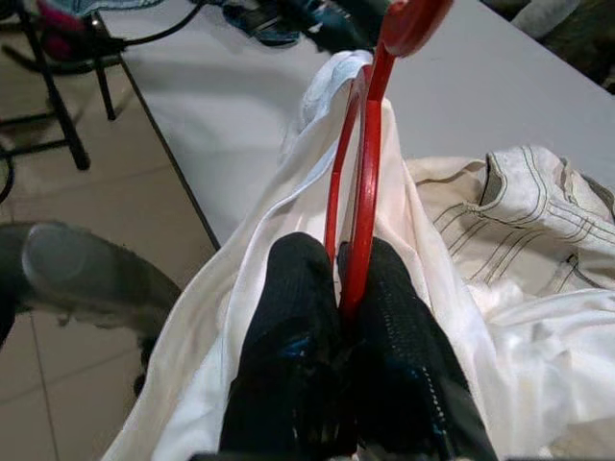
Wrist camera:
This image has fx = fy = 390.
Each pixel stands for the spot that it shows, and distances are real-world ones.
Question: I want to know how far the spot at (547, 182) is from the spot at (440, 337). Tell me briefly.
Answer: approx 29.4 centimetres

Question: What's the depth to the spot at (440, 337)? Tell me briefly.
Answer: Estimated at 6.2 centimetres.

Question: Depth to the spot at (159, 86), please. Answer in a sentence.
Answer: I'd say 42.4 centimetres.

